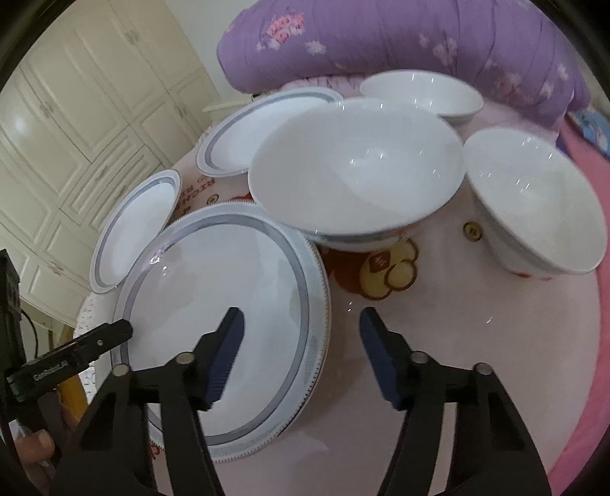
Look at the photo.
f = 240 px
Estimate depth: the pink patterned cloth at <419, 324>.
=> 12.6 cm.
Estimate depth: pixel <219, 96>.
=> 141.0 cm.
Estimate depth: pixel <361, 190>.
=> 16.3 cm.
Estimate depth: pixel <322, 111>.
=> 15.4 cm.
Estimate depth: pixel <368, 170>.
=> 16.4 cm.
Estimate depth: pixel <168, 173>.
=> 28.2 cm.
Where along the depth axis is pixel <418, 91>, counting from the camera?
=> 18.1 cm.
